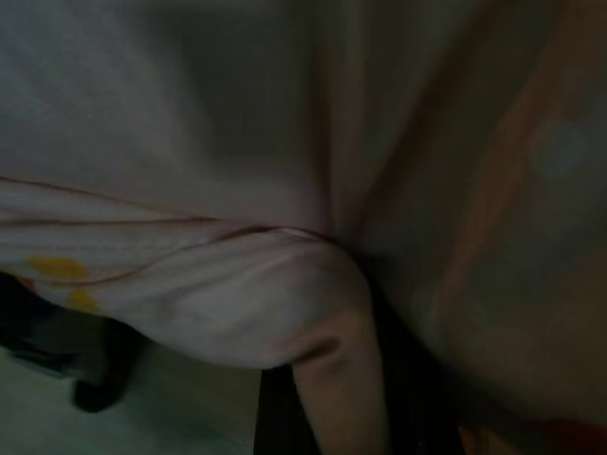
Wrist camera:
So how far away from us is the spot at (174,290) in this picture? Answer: Approximately 7.6 cm.
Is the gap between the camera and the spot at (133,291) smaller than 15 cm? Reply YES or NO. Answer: YES
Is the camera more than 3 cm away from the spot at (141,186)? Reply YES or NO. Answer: YES
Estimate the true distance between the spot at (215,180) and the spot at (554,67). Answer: About 6.4 cm, straight-line.
